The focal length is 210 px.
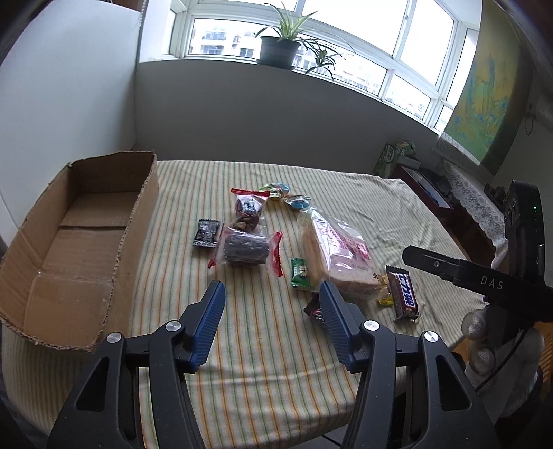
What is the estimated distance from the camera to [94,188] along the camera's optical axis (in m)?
0.244

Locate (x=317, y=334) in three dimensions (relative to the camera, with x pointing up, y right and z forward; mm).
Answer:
(-104, 44, 189)

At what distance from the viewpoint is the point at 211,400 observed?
4.92 inches

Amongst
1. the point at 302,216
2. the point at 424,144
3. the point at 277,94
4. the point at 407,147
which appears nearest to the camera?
the point at 302,216

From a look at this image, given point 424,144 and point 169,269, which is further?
point 424,144

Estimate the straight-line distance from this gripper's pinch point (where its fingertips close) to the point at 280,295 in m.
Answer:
0.090

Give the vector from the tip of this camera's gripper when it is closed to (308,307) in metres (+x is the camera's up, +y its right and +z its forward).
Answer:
(-0.042, 0.035, 0.064)

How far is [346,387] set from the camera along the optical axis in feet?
0.489

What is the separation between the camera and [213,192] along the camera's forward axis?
0.311m

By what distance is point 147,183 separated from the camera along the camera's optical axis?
0.200 metres

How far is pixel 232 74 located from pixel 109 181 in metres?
0.567

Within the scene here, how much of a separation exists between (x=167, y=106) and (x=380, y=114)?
88.0 cm

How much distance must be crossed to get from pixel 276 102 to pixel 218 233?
637mm

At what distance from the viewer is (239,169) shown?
14.60 inches

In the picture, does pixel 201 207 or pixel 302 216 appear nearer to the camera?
pixel 201 207

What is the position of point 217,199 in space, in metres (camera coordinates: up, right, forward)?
(0.044, -0.081, 0.302)

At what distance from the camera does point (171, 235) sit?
0.238 meters

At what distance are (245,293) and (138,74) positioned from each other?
780 millimetres

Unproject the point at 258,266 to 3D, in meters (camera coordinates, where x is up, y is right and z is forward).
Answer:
(-0.042, -0.016, 0.234)

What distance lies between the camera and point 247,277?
0.725 ft

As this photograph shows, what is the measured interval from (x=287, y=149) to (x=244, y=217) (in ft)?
2.183

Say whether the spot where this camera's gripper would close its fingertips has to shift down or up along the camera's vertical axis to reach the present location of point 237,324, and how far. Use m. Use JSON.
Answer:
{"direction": "down", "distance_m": 0.053}

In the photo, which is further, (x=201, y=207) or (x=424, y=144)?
(x=424, y=144)

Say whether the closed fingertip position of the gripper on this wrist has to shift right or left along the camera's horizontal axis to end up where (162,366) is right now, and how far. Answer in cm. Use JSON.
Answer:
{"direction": "left", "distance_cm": 3.5}

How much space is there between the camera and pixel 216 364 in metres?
0.148

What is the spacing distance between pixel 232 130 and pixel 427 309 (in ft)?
2.578

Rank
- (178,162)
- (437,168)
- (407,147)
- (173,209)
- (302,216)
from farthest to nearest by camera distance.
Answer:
(437,168) > (407,147) > (178,162) > (302,216) > (173,209)
